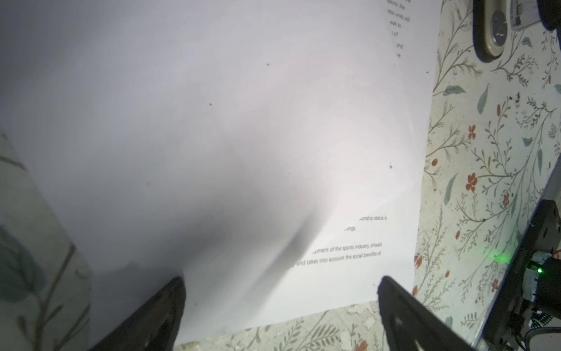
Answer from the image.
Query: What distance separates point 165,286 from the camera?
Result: Close to 8.6 centimetres.
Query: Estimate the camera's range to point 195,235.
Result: Somewhere near 9.9 centimetres.
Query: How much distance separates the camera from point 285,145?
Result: Close to 11.4 centimetres.
